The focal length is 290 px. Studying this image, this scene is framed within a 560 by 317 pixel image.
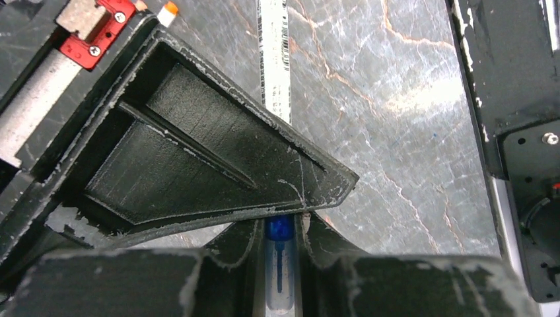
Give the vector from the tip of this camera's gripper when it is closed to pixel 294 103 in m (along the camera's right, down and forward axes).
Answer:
(0.012, -0.075, 0.139)

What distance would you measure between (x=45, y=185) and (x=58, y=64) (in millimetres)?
32

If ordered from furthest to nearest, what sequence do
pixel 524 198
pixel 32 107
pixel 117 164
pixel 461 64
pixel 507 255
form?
1. pixel 507 255
2. pixel 524 198
3. pixel 461 64
4. pixel 117 164
5. pixel 32 107

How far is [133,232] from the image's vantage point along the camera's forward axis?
8.9 centimetres

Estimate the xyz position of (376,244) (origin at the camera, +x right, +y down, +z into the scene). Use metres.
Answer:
(0.104, 0.097, 0.325)

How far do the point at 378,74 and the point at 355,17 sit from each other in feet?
0.180

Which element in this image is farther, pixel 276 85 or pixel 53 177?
pixel 276 85

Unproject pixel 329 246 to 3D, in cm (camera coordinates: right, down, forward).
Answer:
(1.2, 2.4, 7.9)

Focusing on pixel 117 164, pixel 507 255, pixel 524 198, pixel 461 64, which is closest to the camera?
pixel 117 164

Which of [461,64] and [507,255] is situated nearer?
[461,64]

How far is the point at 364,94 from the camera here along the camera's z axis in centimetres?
27.5

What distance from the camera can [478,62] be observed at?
249 mm

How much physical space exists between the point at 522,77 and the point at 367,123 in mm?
135

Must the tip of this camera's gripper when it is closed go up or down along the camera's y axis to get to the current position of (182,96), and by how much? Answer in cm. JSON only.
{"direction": "up", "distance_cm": 3.9}

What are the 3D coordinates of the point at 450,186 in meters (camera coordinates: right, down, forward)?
(0.169, 0.028, 0.290)

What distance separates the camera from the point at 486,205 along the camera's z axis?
11.41 inches

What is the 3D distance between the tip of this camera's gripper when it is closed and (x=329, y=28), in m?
0.183

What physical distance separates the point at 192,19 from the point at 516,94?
0.308 metres

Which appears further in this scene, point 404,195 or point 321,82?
point 404,195

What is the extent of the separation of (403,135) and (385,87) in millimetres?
50

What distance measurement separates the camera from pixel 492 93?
0.835 feet

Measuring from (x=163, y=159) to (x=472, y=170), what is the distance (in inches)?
11.56

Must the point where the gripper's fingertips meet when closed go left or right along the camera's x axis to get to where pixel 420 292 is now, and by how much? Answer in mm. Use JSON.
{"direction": "right", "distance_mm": 17}

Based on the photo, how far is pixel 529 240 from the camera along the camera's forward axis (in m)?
0.284

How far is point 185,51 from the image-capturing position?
0.080 metres

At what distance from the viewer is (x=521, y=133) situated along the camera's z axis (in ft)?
0.843

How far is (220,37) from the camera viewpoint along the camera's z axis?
0.916 ft
